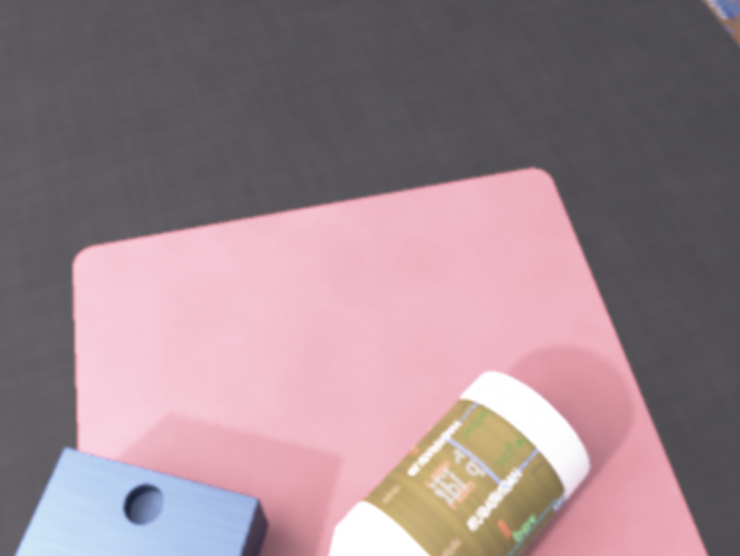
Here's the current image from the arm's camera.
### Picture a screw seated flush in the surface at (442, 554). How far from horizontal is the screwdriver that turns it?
around 71 deg

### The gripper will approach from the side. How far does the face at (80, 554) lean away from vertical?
around 90 deg

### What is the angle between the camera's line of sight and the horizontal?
around 62 deg

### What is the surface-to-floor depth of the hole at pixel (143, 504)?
around 1.1 cm

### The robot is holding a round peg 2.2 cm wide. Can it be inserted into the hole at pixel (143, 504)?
no

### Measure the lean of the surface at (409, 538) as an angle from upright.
around 84 deg

